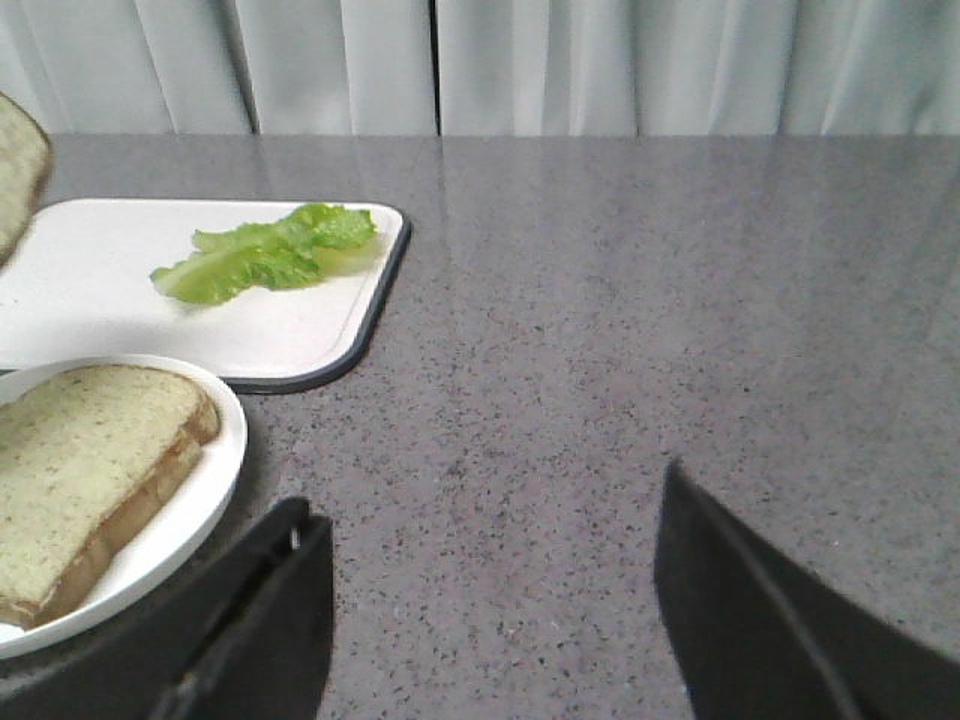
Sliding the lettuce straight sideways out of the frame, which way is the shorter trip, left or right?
left
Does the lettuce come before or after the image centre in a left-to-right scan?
before
